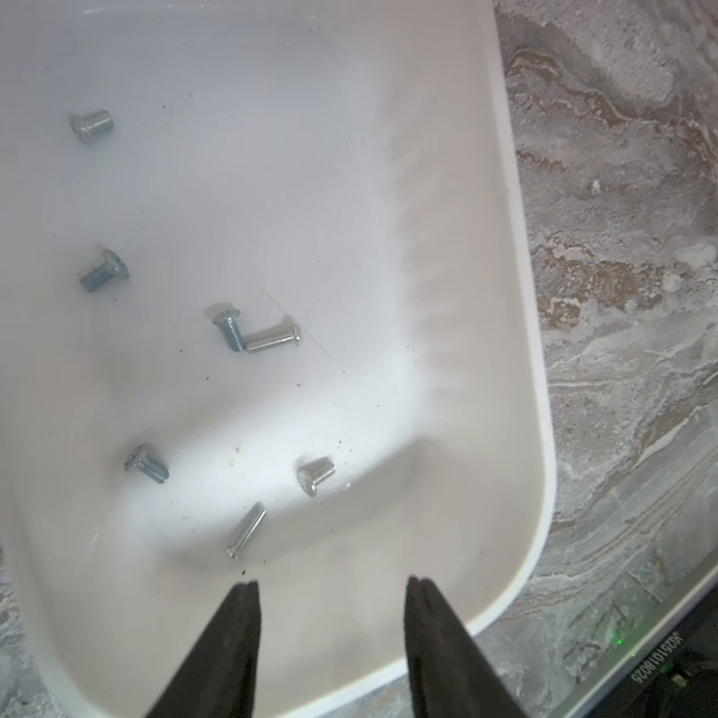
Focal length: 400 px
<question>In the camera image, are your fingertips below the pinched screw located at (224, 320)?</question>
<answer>Yes.</answer>
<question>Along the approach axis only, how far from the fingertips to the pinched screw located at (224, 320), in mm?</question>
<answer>94 millimetres.</answer>
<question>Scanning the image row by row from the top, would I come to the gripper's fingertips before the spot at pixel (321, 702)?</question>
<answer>Yes.</answer>
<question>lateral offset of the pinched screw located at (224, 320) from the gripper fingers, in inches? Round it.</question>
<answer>2 inches to the left.</answer>
